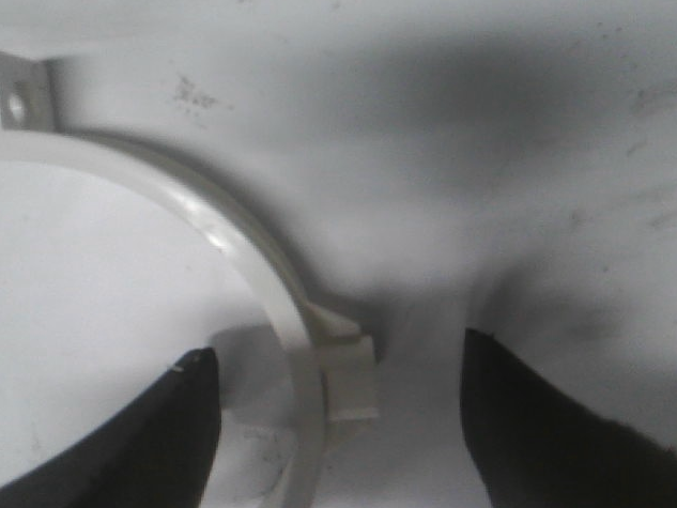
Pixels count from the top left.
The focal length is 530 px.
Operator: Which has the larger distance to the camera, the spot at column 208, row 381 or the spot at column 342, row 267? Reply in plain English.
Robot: Looking at the spot at column 208, row 381 and the spot at column 342, row 267, the one further back is the spot at column 342, row 267.
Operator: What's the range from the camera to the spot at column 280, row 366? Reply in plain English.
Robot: The range from the camera to the spot at column 280, row 366 is 135 millimetres.
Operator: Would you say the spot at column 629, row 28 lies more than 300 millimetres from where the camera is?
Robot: Nope.
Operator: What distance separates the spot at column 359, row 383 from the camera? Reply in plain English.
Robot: The spot at column 359, row 383 is at a depth of 121 millimetres.
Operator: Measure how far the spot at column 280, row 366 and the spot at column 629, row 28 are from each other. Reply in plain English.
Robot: The spot at column 280, row 366 and the spot at column 629, row 28 are 117 millimetres apart.
